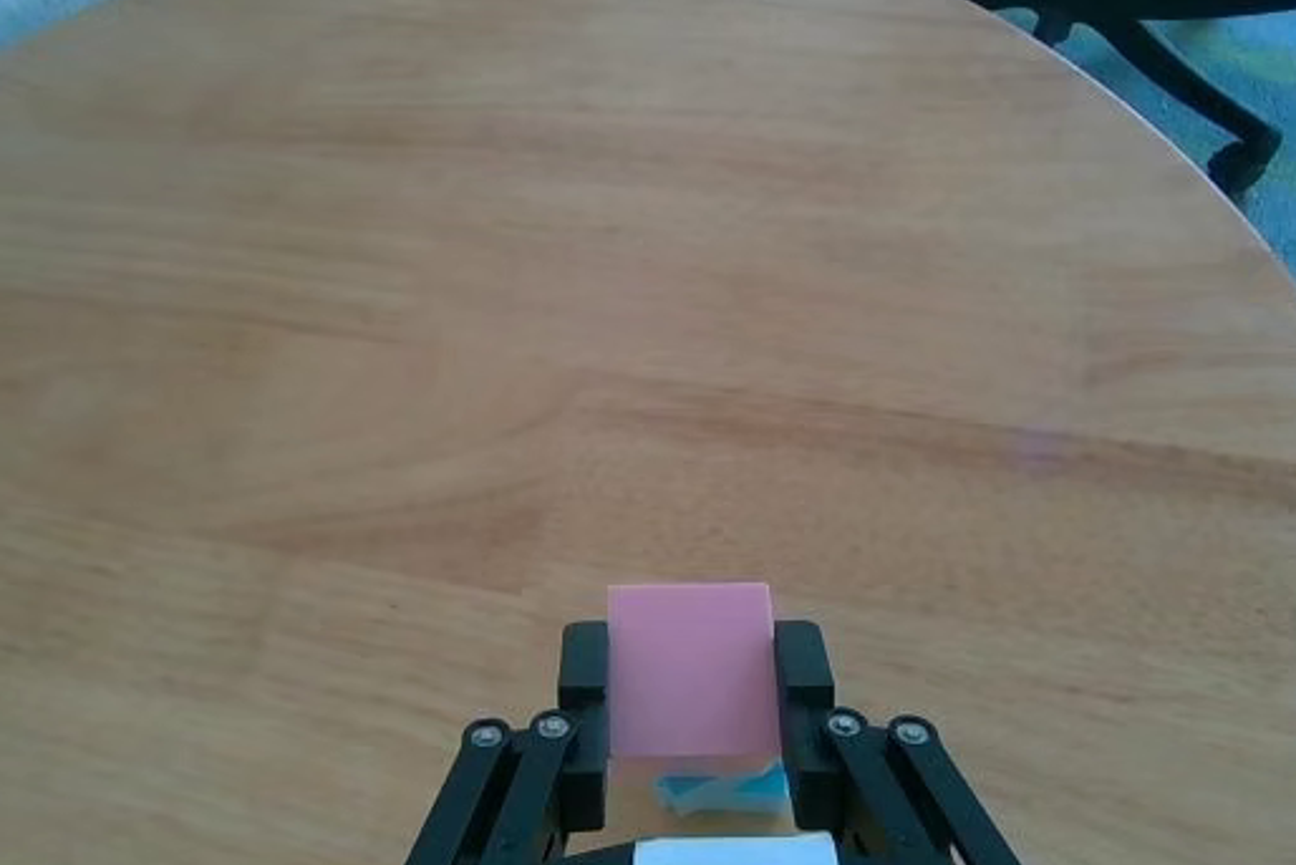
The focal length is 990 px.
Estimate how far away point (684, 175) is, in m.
0.35
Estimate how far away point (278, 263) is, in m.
0.35
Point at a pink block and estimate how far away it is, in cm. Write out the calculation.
Location: (689, 646)
Edge pixels: (693, 586), (693, 757)
Apparent span = 757 - 586 = 171 px
Real span ~ 3.1 cm
Distance = focal length * real span / apparent span = 990 * 3.1 / 171 = 17.9 cm
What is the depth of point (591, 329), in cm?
32.2
